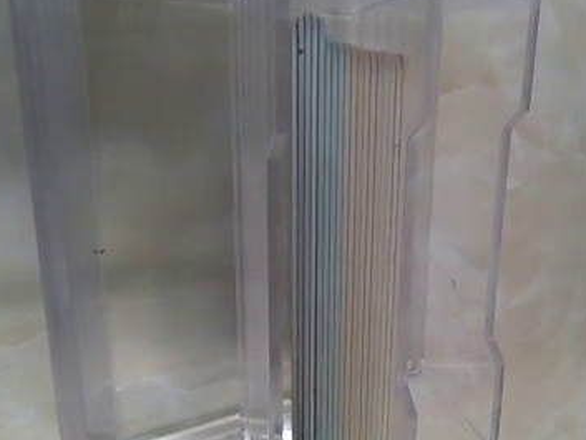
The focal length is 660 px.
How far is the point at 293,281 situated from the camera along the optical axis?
8.8cm

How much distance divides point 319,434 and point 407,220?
0.097m

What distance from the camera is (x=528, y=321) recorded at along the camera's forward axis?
0.731 ft

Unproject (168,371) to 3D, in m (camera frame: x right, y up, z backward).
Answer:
(-0.029, -0.035, -0.151)

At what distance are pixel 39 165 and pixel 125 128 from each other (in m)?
0.019

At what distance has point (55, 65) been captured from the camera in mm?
125

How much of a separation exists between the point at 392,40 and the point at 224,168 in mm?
57

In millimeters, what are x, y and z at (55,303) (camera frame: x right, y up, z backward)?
(-49, -17, -133)

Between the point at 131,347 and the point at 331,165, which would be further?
the point at 131,347

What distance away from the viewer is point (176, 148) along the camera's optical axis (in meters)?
0.142

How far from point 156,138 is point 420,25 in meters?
0.078

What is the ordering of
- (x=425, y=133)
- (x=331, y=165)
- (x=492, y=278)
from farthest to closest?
(x=492, y=278)
(x=425, y=133)
(x=331, y=165)

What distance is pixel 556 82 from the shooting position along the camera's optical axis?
0.206 m

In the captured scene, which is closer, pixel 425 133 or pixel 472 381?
pixel 425 133

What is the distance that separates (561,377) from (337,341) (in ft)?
0.592

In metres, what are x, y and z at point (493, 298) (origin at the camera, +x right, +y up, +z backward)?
(0.065, -0.025, -0.210)

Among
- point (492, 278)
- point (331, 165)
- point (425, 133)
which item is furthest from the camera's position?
point (492, 278)

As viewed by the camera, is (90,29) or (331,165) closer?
(331,165)

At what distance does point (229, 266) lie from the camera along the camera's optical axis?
154 millimetres

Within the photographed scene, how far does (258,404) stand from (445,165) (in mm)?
84

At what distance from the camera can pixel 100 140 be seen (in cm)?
13.3

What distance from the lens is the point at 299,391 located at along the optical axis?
89 millimetres

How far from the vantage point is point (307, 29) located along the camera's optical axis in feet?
0.274
